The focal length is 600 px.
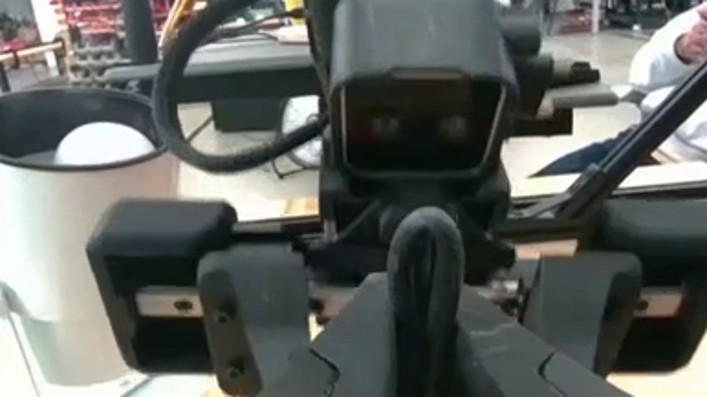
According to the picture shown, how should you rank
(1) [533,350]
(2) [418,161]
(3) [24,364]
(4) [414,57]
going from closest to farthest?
(1) [533,350]
(4) [414,57]
(2) [418,161]
(3) [24,364]

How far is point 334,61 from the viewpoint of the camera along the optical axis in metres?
0.156

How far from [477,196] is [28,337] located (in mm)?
261

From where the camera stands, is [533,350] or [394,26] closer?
[533,350]

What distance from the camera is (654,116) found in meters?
0.514

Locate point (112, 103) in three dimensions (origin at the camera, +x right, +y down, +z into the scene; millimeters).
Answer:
(-138, -55, 341)

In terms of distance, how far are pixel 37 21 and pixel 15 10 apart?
14.5 cm

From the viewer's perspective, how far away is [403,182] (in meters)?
0.184

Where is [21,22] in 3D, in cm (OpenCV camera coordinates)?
(-229.4, -121.5, 408.7)

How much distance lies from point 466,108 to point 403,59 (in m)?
0.024

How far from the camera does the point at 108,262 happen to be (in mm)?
169

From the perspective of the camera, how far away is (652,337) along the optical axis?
18.6 centimetres

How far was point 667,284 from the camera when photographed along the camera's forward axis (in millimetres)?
172

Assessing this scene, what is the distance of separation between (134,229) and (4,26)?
183.60 inches

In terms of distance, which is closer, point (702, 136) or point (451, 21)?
point (451, 21)

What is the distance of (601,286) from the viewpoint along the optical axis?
0.158 meters

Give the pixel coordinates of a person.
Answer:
(706, 112)

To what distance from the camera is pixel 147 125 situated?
0.334 meters
